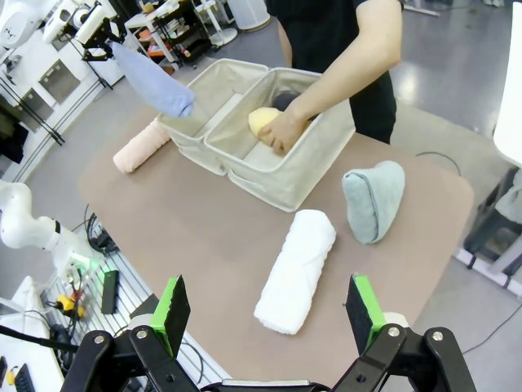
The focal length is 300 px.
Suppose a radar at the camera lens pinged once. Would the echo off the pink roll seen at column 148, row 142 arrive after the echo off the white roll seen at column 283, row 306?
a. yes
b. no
a
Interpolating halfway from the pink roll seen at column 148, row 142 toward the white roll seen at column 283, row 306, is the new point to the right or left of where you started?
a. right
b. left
a
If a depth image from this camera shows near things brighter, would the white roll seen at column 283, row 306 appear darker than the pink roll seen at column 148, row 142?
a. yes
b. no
b
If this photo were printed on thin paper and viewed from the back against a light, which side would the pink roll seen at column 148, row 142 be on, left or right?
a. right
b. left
a
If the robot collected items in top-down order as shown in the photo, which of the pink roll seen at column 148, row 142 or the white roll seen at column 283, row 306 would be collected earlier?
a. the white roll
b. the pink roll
b
